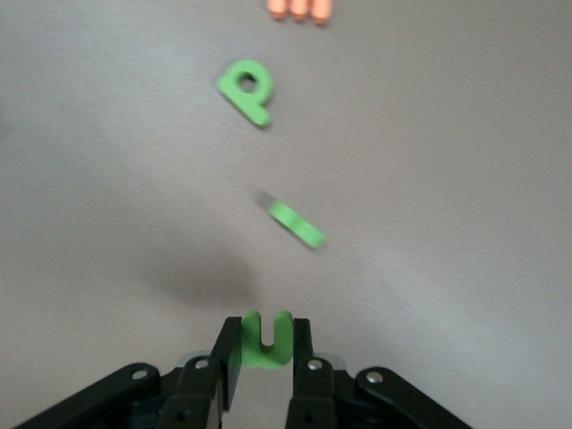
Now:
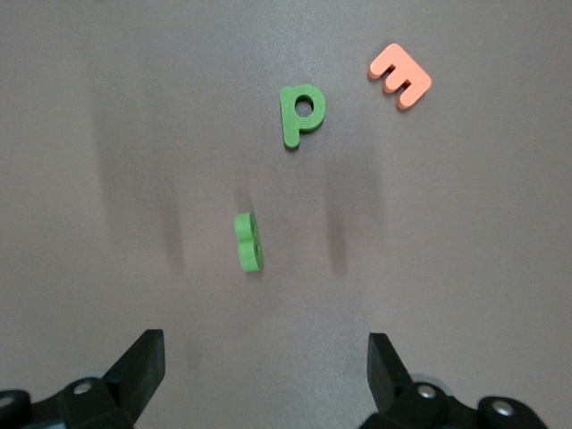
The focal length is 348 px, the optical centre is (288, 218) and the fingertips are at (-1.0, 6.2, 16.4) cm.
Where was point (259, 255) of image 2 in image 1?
[314, 227]
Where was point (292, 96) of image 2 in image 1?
[230, 81]
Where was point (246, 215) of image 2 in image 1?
[279, 205]
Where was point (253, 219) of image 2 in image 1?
[285, 203]
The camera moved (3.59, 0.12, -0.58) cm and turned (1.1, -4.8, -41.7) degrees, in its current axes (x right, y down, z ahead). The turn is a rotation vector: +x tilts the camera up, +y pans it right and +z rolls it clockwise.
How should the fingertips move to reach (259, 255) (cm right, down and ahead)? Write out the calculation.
In image 1: (314, 227)
Lens distortion: small
Without the rotation = (314, 227) rotated by (-1.1, 4.8, 41.7) degrees = (326, 259)
Parallax in x = 326 − 259 = 67 px
Pixels from centre = 326 − 288 = 38 px
Depth = (focal length × move right − pixels from centre × move ahead) / parallax = (348 × 3.59 − 38 × (-0.58)) / 67 = (1249.32 − (-22.04)) / 67 = 1271.36 / 67 = 19.0 cm
Right of the camera = (x − centre x) × depth / focal length = (259 − 288) × 19.0 / 348 = -1.6 cm
Down from the camera = (y − centre y) × depth / focal length = (255 − 218) × 19.0 / 348 = 2.0 cm
From the fingertips = (right, down, depth) − fingertips = (-1.6, 2.0, 19.0) − (-1.0, 6.2, 16.4) = (-0.6, -4.2, 2.6) cm
Between the fingers? no
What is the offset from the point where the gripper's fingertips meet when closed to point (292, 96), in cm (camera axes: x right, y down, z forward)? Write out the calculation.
In image 1: (230, 81)
Lens distortion: small
Without the rotation = (230, 81) rotated by (-1.1, 4.8, 41.7) degrees = (360, 94)
Parallax in x = 360 − 292 = 68 px
Pixels from centre = 360 − 288 = 72 px
Depth = (focal length × move right − pixels from centre × move ahead) / parallax = (348 × 3.59 − 72 × (-0.58)) / 68 = (1249.32 − (-41.76)) / 68 = 1291.08 / 68 = 19.0 cm
Right of the camera = (x − centre x) × depth / focal length = (292 − 288) × 19.0 / 348 = 0.2 cm
Down from the camera = (y − centre y) × depth / focal length = (96 − 218) × 19.0 / 348 = -6.7 cm
From the fingertips = (right, down, depth) − fingertips = (0.2, -6.7, 19.0) − (-1.0, 6.2, 16.4) = (1.2, -12.9, 2.6) cm
Between the fingers? no
